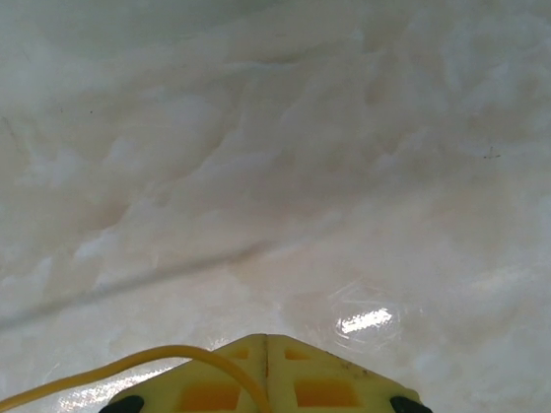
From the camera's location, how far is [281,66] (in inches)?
4.96

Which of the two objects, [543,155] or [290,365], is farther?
[543,155]

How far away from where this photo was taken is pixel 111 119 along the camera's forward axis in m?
0.13

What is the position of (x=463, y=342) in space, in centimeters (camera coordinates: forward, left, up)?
(14.6, -7.0, -5.1)

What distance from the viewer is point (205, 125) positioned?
128 mm

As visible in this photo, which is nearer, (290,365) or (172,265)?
(290,365)

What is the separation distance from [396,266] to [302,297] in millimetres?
36

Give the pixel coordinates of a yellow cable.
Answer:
(147, 352)

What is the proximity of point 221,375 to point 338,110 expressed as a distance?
9.1 centimetres

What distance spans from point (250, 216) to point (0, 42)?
98 mm

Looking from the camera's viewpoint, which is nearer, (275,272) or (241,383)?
(241,383)

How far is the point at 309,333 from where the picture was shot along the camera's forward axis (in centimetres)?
14.3

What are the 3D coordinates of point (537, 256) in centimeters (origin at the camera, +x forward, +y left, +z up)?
(14.1, -9.5, -1.8)

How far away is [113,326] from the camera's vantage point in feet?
0.46

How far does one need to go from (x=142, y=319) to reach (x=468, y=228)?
0.12 meters

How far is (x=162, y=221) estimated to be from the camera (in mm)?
133

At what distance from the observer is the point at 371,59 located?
127 millimetres

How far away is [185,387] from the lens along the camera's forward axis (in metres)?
0.07
